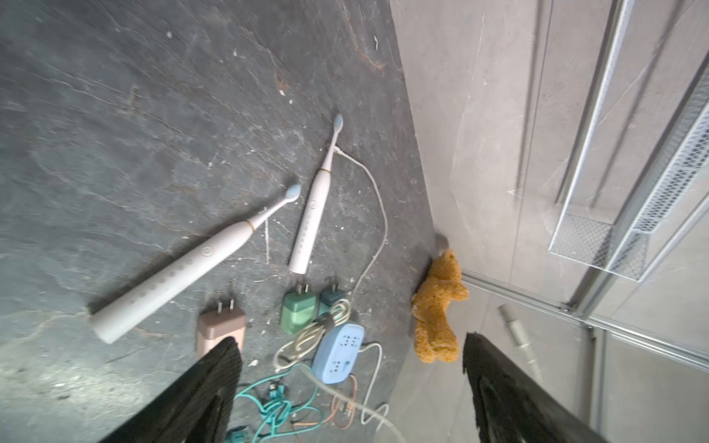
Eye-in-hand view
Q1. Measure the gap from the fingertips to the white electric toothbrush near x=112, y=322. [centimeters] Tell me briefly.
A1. Estimated at 20.6cm.

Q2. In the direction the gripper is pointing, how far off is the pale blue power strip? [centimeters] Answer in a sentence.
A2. The pale blue power strip is 21.7cm ahead.

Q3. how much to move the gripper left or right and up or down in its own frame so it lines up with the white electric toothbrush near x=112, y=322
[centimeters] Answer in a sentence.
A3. Move the gripper 18.2cm to the left and 6.6cm down.

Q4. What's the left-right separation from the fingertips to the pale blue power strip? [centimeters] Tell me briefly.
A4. 2.6cm to the left, roughly.

